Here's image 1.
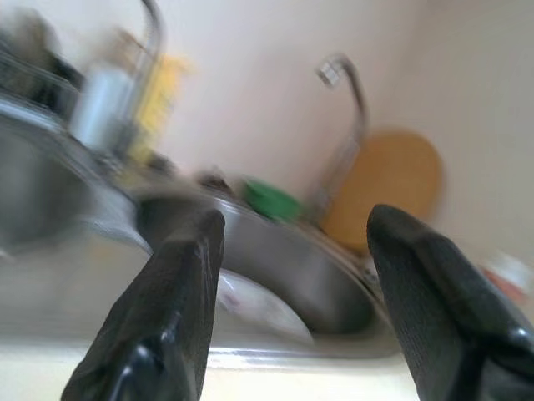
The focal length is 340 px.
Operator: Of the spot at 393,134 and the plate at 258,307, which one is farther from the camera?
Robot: The spot at 393,134.
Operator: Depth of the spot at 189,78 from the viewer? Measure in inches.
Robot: 23.7 inches.
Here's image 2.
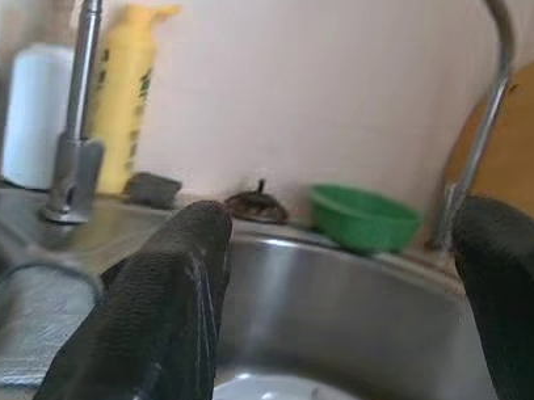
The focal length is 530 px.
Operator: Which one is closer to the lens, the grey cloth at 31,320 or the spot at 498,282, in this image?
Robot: The spot at 498,282.
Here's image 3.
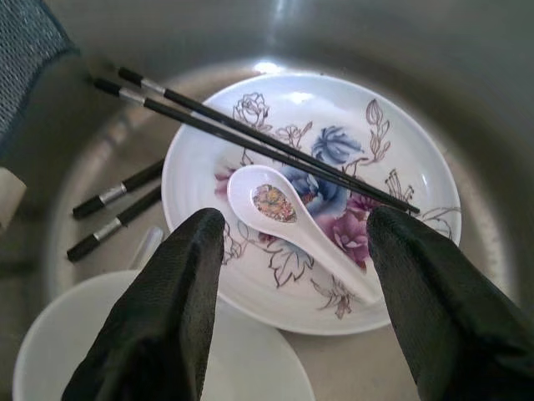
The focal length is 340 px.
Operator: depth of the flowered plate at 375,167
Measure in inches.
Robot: 9.3 inches.
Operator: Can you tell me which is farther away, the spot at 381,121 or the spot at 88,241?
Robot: The spot at 381,121.
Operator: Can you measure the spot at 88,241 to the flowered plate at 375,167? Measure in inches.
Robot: 7.6 inches.
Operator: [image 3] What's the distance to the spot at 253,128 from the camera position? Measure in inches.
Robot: 9.4 inches.
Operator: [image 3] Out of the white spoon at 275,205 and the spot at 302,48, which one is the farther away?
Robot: The spot at 302,48.
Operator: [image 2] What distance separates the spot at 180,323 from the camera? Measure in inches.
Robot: 2.6 inches.
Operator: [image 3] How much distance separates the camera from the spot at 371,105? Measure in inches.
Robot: 9.4 inches.
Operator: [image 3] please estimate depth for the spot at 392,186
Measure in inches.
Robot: 9.1 inches.
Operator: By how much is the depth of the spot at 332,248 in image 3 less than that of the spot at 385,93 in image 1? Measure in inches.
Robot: 24.7 inches.
